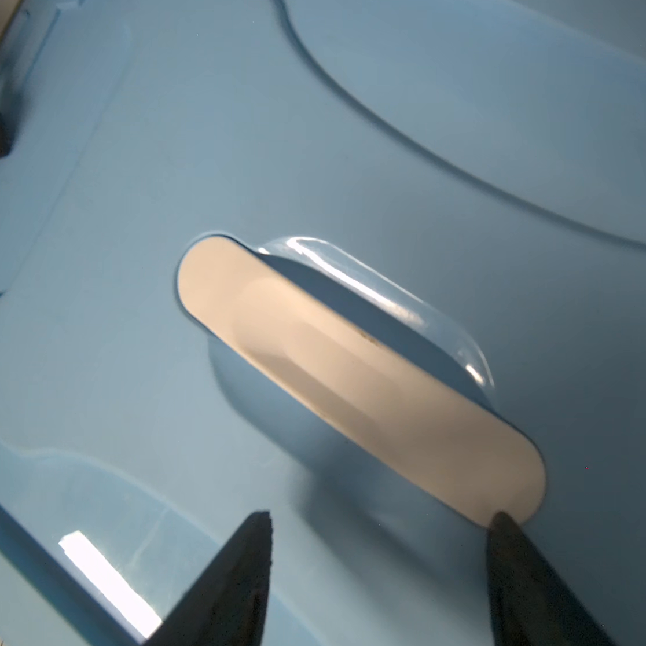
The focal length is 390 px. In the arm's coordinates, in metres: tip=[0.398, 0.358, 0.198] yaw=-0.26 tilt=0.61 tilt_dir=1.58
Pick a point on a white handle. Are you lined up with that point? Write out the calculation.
White handle: at (447, 444)
Spot straight below the gripper: (379, 521)
Offset right in the picture ≈ 0.018 m
Offset up in the picture ≈ 0.019 m
Picture right, in the arm's axes = (cos(yaw), sin(yaw)) = (cos(-0.26), sin(-0.26)) = (0.966, -0.257)
Picture up, in the arm's axes = (-sin(yaw), cos(yaw)) = (0.257, 0.966)
Move = offset right × picture right + offset up × picture up = 0.018 × (0.966, -0.257) + 0.019 × (0.257, 0.966) = (0.022, 0.014) m
Goal = tip + move = (0.398, 0.358) + (0.022, 0.014) = (0.420, 0.372) m
Length of the move = √(0.022² + 0.014²) = 0.026 m
Lined up (within 0.02 m)? 0.026 ≥ 0.02, so no
